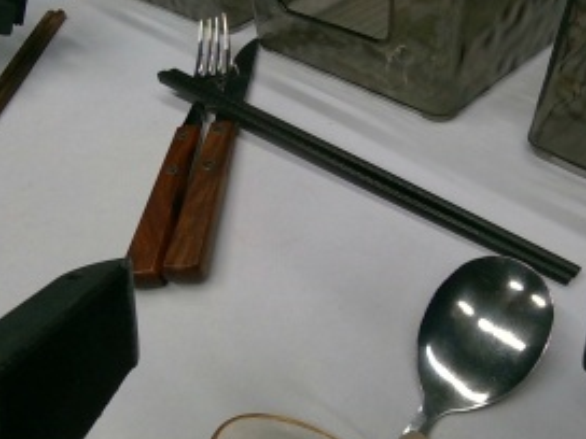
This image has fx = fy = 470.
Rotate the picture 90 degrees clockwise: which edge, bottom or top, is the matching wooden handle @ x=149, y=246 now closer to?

top

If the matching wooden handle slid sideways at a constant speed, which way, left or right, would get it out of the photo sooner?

left

